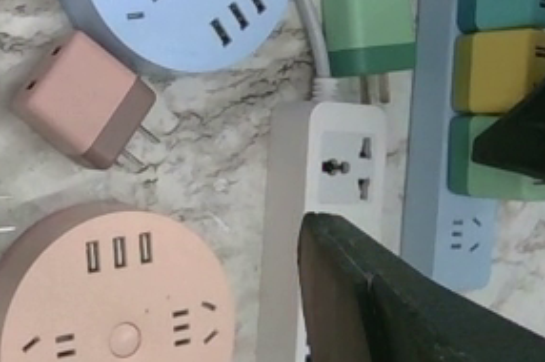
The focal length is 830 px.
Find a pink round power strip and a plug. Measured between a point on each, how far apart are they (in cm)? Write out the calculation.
Pink round power strip: pixel (107, 303), depth ~ 33.7 cm
Plug: pixel (86, 100), depth ~ 33.3 cm
Difference across the image ~ 8.3 cm
Depth difference = 33.7 - 33.3 = 0.4 cm
Total distance = sqrt(difference across the image**2 + depth difference**2) = sqrt(8.3**2 + 0.4**2) = 8.3 cm
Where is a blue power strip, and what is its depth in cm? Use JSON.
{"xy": [450, 221], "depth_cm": 43.2}
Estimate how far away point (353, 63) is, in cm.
40.4
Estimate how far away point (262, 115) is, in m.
0.407
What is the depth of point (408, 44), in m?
0.415
